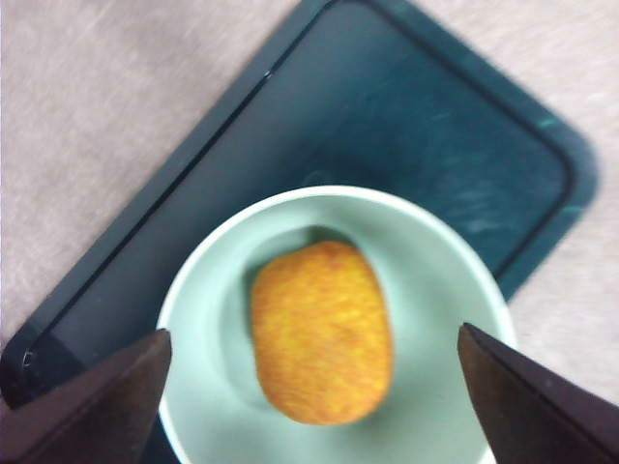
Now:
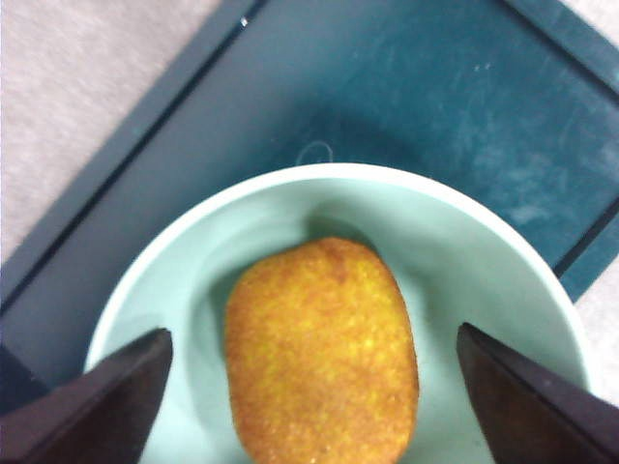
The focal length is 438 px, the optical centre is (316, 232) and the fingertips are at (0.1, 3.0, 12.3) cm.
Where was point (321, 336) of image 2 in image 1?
[321, 307]
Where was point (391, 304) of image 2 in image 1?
[371, 287]
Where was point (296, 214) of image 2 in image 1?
[302, 223]
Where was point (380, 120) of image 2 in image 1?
[365, 154]
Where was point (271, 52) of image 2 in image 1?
[281, 106]
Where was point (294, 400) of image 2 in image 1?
[302, 352]
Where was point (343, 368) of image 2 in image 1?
[337, 330]
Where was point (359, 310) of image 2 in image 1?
[348, 290]
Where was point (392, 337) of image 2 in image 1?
[371, 310]
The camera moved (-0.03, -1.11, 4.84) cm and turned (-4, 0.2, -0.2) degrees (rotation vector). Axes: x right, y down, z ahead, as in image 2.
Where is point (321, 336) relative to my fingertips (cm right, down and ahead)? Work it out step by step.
Match in image 1: (321, 307)
Lens distortion: small
With the camera's turn undone = (321, 307) rotated by (4, -0.2, 0.2) degrees = (319, 276)
Shift in y = 276 - 336 = -60 px
Pixels from centre = 276 - 232 = 44 px
Depth = (focal length * move down - pixels from centre * move ahead) / shift = (438 * (-1.11) - 44 * 4.84) / (-60) = (-486.18 - 212.96) / (-60) = -699.14 / (-60) = 11.7 cm
Right of the camera = (x - centre x) * depth / focal length = (321 - 316) * 11.7 / 438 = 0.1 cm
Down from the camera = (y - centre y) * depth / focal length = (336 - 232) * 11.7 / 438 = 2.8 cm
Offset = (right, down, depth) - fingertips = (0.1, 2.8, 11.7) - (0.1, 3.0, 12.3) = (0.0, -0.2, -0.6) cm
Would closing now pinch that exact spot? yes
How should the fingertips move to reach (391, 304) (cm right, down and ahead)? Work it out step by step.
Match in image 1: (371, 287)
Lens distortion: small
With the camera's turn undone = (371, 287) rotated by (4, -0.2, 0.2) degrees = (369, 256)
Shift in y = 256 - 304 = -48 px
Pixels from centre = 256 - 232 = 24 px
Depth = (focal length * move down - pixels from centre * move ahead) / shift = (438 * (-1.11) - 24 * 4.84) / (-48) = (-486.18 - 116.16) / (-48) = -602.34 / (-48) = 12.5 cm
Right of the camera = (x - centre x) * depth / focal length = (391 - 316) * 12.5 / 438 = 2.1 cm
Down from the camera = (y - centre y) * depth / focal length = (304 - 232) * 12.5 / 438 = 2.1 cm
Offset = (right, down, depth) - fingertips = (2.1, 2.1, 12.5) - (0.1, 3.0, 12.3) = (2.0, -0.9, 0.2) cm
Would closing now pinch that exact spot? maybe
